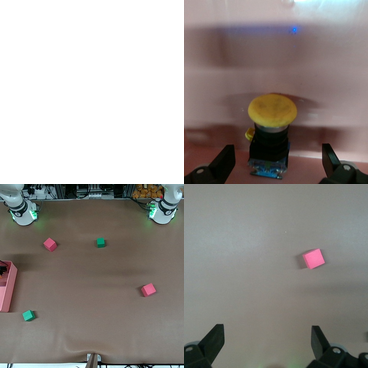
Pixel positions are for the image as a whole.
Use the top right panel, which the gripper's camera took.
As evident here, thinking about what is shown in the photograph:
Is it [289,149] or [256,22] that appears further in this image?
[289,149]

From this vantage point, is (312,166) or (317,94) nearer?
(317,94)

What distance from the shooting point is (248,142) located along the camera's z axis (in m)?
0.169

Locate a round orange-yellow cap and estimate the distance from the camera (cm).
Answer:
(272, 110), 11.9 cm

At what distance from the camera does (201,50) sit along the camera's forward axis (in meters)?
0.131

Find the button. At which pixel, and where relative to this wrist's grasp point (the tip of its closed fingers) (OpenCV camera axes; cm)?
(276, 161), offset (-0.3, 0.2, -3.2)

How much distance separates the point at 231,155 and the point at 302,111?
0.080m

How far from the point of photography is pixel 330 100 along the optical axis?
131 millimetres

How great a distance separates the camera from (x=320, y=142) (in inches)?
6.04

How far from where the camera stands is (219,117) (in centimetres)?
15.9

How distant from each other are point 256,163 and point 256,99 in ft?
0.195

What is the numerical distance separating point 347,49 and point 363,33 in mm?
16

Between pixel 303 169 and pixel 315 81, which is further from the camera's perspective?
pixel 303 169

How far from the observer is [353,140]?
145mm

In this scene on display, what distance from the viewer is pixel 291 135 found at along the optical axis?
0.509 feet

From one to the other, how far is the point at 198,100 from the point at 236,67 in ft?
0.187

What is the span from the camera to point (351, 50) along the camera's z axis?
11.0cm

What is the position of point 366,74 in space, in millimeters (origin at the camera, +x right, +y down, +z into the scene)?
(75, -14, 116)

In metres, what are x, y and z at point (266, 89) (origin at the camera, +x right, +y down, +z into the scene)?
(-0.008, -0.002, 0.136)
